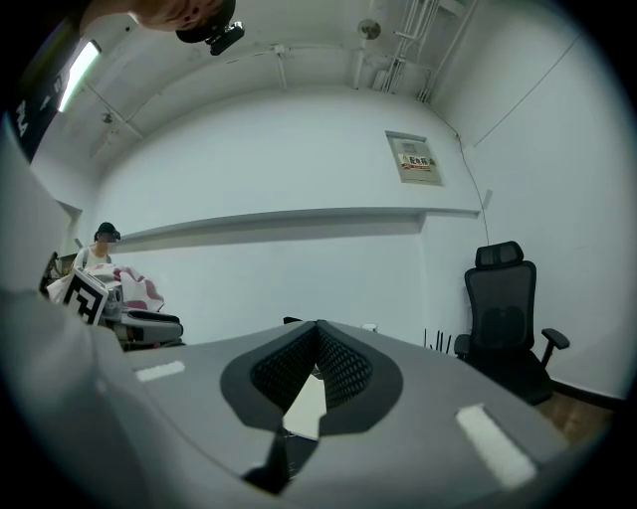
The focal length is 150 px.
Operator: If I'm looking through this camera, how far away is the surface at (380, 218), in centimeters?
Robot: Looks like 105.4 centimeters.
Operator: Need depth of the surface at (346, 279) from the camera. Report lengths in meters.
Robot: Approximately 0.985 meters.
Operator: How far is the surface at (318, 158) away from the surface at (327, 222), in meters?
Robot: Just about 0.454 meters.
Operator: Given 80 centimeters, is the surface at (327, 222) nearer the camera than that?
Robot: no
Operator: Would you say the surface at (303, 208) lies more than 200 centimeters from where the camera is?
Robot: no
